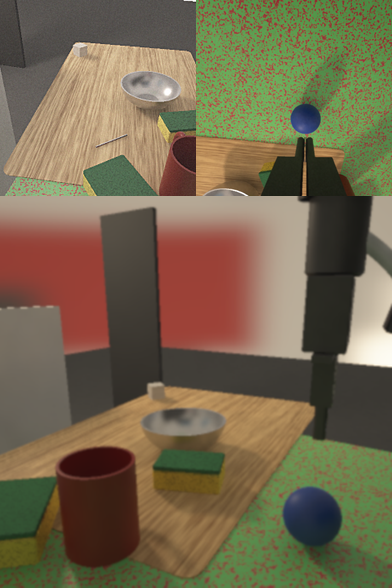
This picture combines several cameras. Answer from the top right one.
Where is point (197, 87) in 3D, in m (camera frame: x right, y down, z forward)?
(-0.187, -0.012, 0.235)

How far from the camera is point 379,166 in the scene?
0.193 metres

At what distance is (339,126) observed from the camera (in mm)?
200

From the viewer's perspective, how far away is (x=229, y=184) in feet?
0.686

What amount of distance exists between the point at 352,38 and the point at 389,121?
18.8 cm

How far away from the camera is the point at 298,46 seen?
7.88 inches

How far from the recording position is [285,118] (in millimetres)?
216

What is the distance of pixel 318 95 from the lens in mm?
201

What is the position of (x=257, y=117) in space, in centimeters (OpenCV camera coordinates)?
(-7.6, 4.9, 22.4)

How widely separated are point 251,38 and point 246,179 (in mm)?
324

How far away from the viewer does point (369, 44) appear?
7.16 inches

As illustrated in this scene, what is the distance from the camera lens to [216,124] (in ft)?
0.783

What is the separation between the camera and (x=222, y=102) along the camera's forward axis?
0.232m

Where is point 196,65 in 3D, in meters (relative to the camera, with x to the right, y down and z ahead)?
(-0.178, -0.054, 0.230)
